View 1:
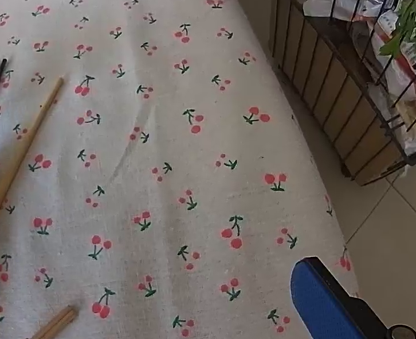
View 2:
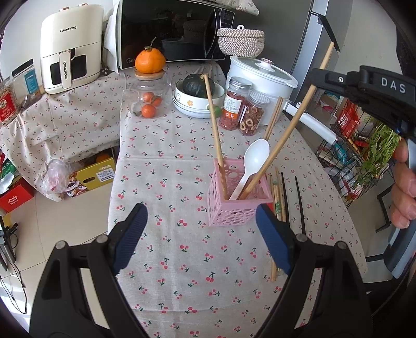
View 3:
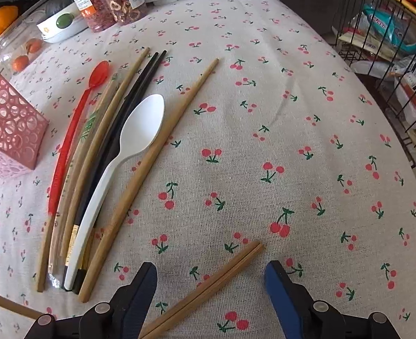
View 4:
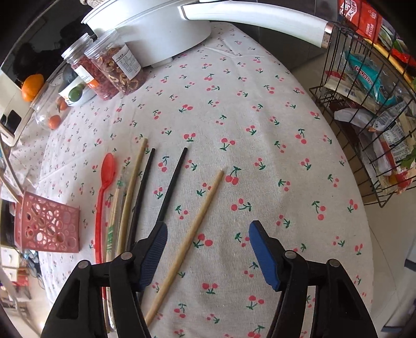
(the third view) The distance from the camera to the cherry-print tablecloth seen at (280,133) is 15.1 cm.
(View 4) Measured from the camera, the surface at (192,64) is 21.1 cm away.
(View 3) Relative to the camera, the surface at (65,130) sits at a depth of 19.0 cm.
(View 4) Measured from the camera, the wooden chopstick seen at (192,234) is 13.9 cm away.
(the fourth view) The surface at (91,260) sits 15.1 cm from the camera.
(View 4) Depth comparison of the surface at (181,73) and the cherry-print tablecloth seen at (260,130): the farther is the surface at (181,73).
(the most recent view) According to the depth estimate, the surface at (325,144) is 13.3 cm from the camera.
